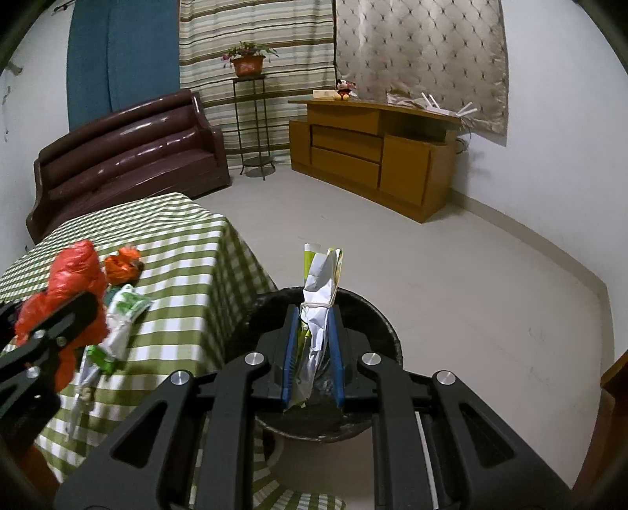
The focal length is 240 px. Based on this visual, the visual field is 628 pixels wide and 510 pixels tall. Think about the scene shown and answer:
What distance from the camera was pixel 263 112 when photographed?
1886mm

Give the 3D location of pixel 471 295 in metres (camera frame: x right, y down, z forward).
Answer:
(0.696, 0.182, 0.904)

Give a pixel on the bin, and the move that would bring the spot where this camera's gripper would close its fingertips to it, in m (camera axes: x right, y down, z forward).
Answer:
(377, 326), offset (0.082, 0.059, 0.177)

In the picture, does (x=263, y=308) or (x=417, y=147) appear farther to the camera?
(x=417, y=147)

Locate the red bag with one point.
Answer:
(59, 290)

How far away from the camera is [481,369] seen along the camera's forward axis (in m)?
0.63

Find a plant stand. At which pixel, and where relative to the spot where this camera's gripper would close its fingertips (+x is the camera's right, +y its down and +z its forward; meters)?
[251, 118], offset (-0.569, -1.270, 1.770)

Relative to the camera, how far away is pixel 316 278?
12.8 centimetres

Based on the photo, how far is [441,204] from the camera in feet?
4.89

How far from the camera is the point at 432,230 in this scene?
1.31 metres

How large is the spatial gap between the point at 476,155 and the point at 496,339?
122.9 cm

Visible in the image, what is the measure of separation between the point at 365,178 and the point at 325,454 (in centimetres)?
150.8

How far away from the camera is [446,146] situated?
3.882ft

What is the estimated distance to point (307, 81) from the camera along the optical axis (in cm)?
184.5

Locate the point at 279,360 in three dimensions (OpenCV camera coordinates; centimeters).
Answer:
(-1.2, 3.7, 7.8)

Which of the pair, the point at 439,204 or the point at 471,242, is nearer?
the point at 471,242

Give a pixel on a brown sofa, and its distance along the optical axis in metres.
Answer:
[126, 153], 1.514 metres

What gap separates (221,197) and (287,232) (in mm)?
777

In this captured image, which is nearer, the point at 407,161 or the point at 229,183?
the point at 407,161

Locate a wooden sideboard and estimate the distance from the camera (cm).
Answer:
[377,153], 136.5 cm

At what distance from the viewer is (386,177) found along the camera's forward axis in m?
1.40

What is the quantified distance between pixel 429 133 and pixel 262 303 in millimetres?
1621
